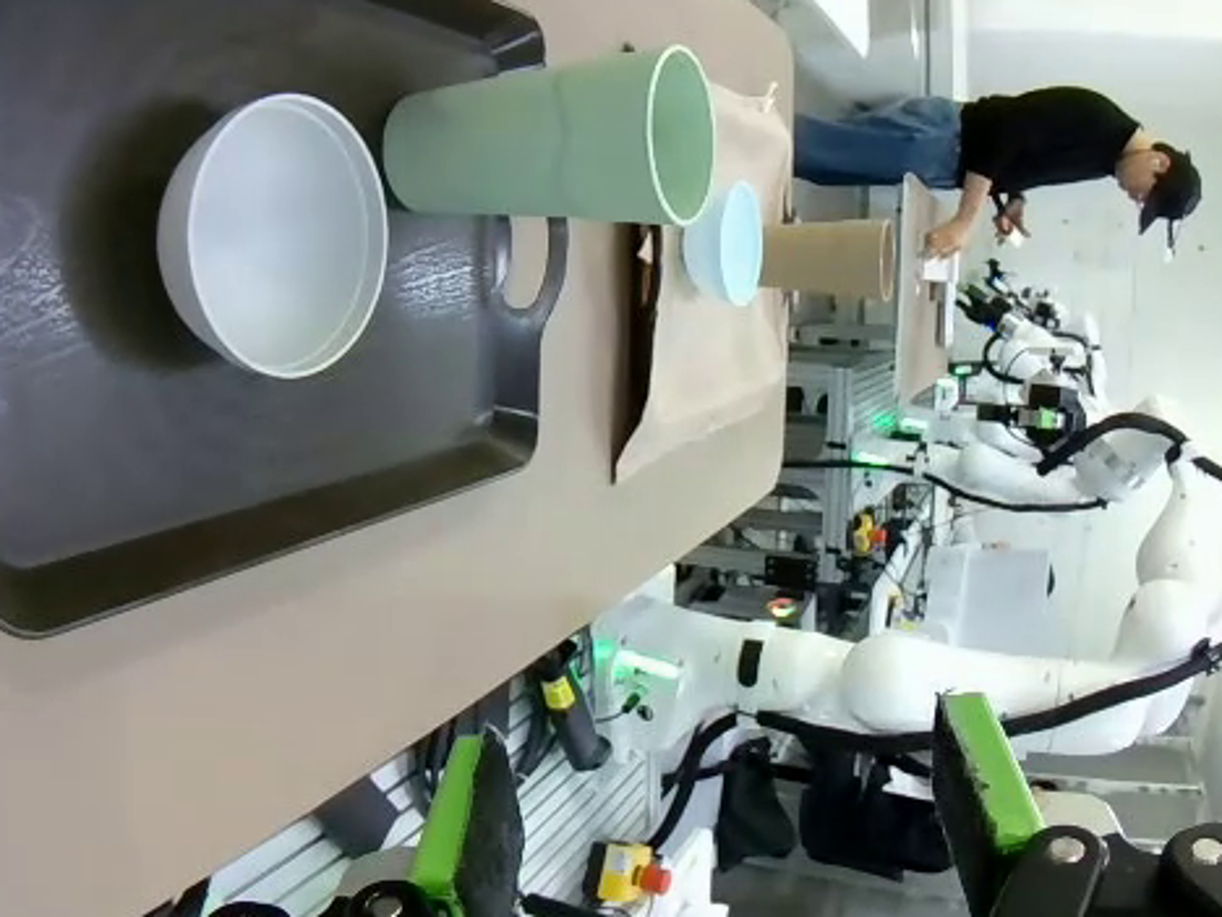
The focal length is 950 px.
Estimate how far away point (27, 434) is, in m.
0.319
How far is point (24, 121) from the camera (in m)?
0.297
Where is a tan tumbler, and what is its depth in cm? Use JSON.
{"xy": [842, 259], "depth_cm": 116.2}
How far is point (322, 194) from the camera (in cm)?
42.5
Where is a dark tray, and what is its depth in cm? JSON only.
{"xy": [134, 3], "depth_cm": 33.9}
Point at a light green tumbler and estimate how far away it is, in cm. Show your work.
Pixel: (609, 137)
Edge pixels: (549, 69), (549, 215)
Size in pixels = 215 − 69 = 146 px
Physical size ≈ 7.8 cm
Depth = focal length × physical size / size in pixels = 950 × 7.8 / 146 = 50.8 cm
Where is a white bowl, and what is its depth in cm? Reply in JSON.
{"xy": [272, 212], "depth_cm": 41.2}
